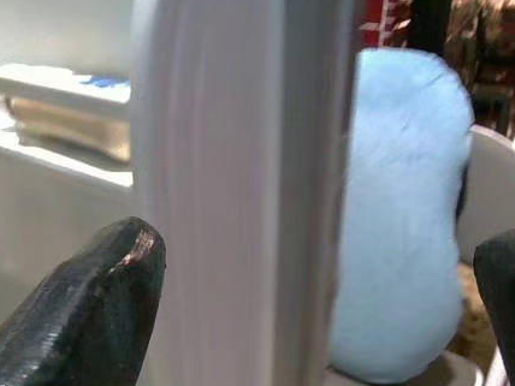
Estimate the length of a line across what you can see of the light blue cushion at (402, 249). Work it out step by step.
Physical size ≈ 42.3 cm
Edge pixels: (390, 382), (422, 53)
Size in the image = √((422 − 390)² + (382 − 53)²) = 331 px
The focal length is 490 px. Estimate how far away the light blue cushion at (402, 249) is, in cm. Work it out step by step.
Distance from the camera = focal length × physical size / size in the image = 490 × 42.3 / 331 = 62.6 cm
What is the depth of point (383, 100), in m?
0.614
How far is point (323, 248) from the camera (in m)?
0.294
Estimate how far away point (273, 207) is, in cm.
27.2
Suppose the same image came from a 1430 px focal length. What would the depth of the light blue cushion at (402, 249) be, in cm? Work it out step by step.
Distance from the camera = focal length × physical size / size in the image = 1430 × 42.3 / 331 = 182.7 cm
